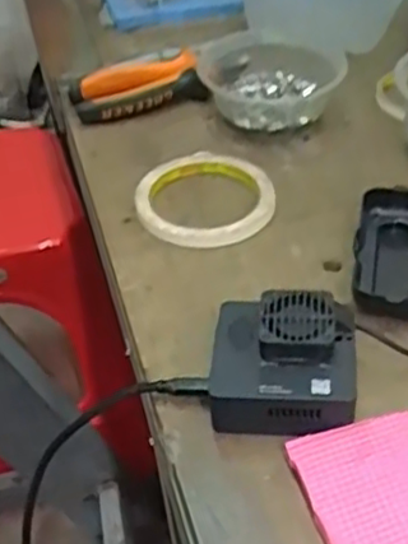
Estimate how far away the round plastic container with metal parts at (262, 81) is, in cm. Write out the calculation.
Endpoints: (197, 56), (334, 90)
Actual size ≈ 11.6 cm
Apparent size = √((334 − 197)² + (90 − 56)²) = 141 px
Focal length ≈ 780 px
Distance from the camera = focal length × actual size ÷ apparent size = 780 × 11.6 ÷ 141 = 64.2 cm
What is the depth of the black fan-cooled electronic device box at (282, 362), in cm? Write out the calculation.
Endpoints: (210, 364), (356, 363)
Actual size ≈ 8.0 cm
Apparent size = √((356 − 210)² + (364 − 363)²) = 146 px
Distance from the camera = focal length × actual size ÷ apparent size = 780 × 8.0 ÷ 146 = 42.7 cm
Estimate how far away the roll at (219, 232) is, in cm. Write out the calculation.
Endpoints: (134, 200), (276, 200)
Actual size ≈ 10.2 cm
Apparent size = 276 − 134 = 142 px
Distance from the camera = focal length × actual size ÷ apparent size = 780 × 10.2 ÷ 142 = 56.0 cm
